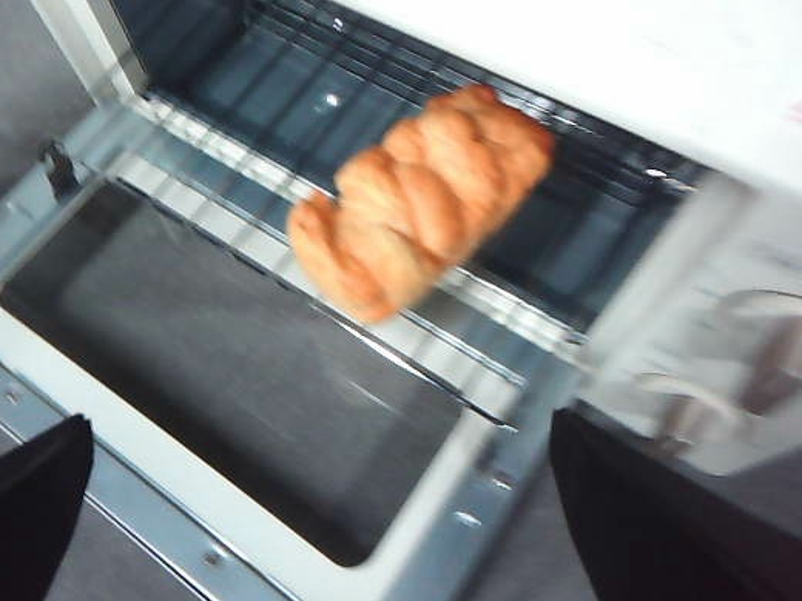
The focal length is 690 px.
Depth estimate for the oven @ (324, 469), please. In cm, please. 33.3 cm.
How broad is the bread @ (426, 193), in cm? 5.5 cm.
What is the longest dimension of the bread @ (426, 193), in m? 0.102 m.
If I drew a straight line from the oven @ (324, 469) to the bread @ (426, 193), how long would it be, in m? 0.153 m.
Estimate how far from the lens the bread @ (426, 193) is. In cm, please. 25.1 cm.
